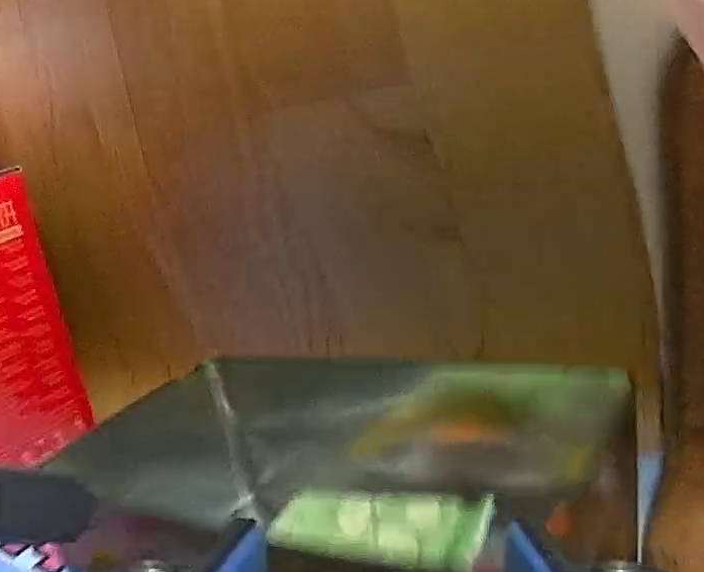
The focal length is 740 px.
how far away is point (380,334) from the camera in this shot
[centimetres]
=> 43.1 centimetres from the camera.
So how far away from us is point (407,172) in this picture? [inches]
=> The depth is 14.9 inches.
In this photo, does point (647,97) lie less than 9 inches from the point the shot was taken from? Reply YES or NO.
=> NO
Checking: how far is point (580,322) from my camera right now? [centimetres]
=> Approximately 37.9 centimetres.
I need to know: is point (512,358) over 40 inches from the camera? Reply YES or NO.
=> NO
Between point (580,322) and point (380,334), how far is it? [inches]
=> About 4.5 inches.
